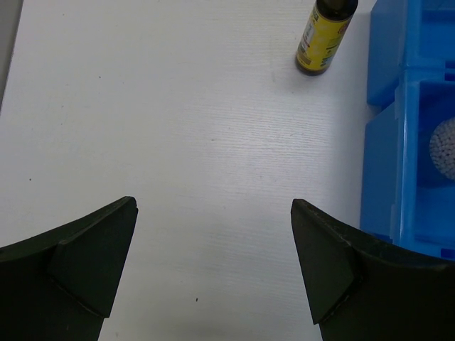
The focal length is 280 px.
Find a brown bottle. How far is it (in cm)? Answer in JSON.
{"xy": [330, 17], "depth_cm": 25.3}
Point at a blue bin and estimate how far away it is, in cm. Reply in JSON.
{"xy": [413, 31], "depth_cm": 23.5}
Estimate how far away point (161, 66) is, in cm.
37.3
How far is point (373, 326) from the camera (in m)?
0.071
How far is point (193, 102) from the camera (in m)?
0.362
